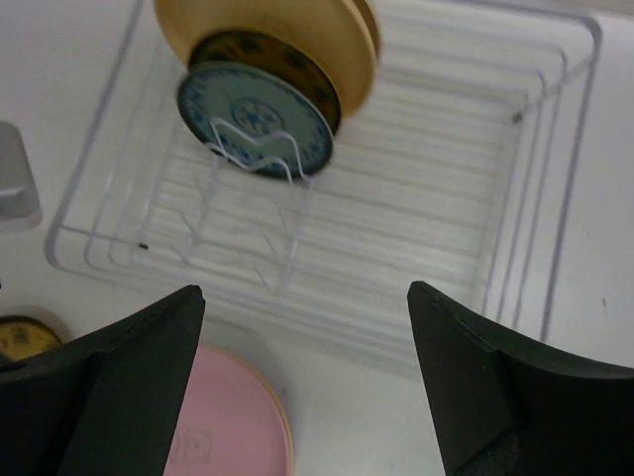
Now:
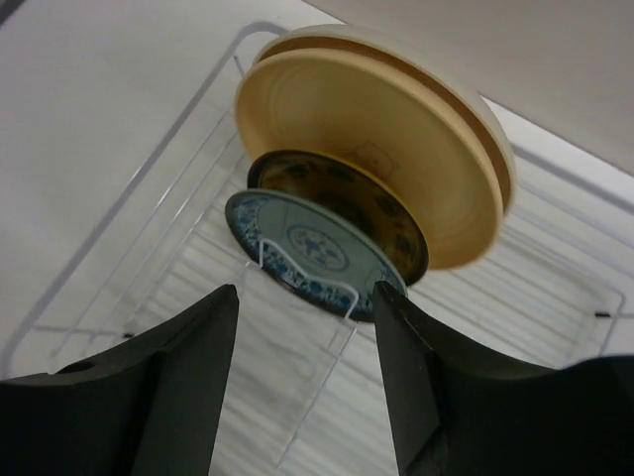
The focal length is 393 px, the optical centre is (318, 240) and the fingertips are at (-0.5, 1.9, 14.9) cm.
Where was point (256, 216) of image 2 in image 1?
[204, 109]
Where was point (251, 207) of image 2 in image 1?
[198, 102]
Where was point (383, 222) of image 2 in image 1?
[299, 77]
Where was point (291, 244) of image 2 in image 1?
[238, 124]
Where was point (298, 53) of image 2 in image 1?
out of view
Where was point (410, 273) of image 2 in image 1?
[331, 116]
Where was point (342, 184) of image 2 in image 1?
[256, 58]
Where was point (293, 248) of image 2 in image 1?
[241, 128]
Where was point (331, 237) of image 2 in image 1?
[263, 102]
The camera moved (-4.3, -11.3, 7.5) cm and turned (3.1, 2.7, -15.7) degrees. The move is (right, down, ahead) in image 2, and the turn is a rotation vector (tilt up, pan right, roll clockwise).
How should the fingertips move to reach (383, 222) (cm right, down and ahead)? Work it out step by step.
Same point in image 1: (299, 77)
Lens distortion: small
Without the rotation = (299, 77) rotated by (-3.1, -2.7, 15.7) degrees = (322, 99)
Parallax in y = 99 − 222 = -123 px
Pixels from centre = 99 − 240 = -141 px
Depth = (focal length × move down − pixels from centre × move ahead) ÷ parallax = (393 × (-11.3) − (-141) × 7.5) ÷ (-123) = (-4440.9 − (-1057.5)) ÷ (-123) = -3383.4 ÷ (-123) = 27.5 cm
Right of the camera = (x − centre x) × depth ÷ focal length = (383 − 318) × 27.5 ÷ 393 = 4.5 cm
Down from the camera = (y − centre y) × depth ÷ focal length = (222 − 240) × 27.5 ÷ 393 = -1.3 cm
Offset = (right, down, depth) − fingertips = (4.5, -1.3, 27.5) − (-0.5, 1.9, 14.9) = (5.0, -3.2, 12.6) cm
Between the fingers? no
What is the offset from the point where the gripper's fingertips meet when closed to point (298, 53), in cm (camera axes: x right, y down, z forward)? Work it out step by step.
Same point in image 1: out of view, so can't triangulate
Estimated depth ≈ 20.8 cm
Right of the camera = (x − centre x) × depth ÷ focal length = (298 − 318) × 20.8 ÷ 393 = -1.1 cm
Down from the camera = (y − centre y) × depth ÷ focal length = (53 − 240) × 20.8 ÷ 393 = -9.9 cm
Offset = (right, down, depth) − fingertips = (-1.1, -9.9, 20.8) − (-0.5, 1.9, 14.9) = (-0.6, -11.8, 5.9) cm
Between the fingers? no
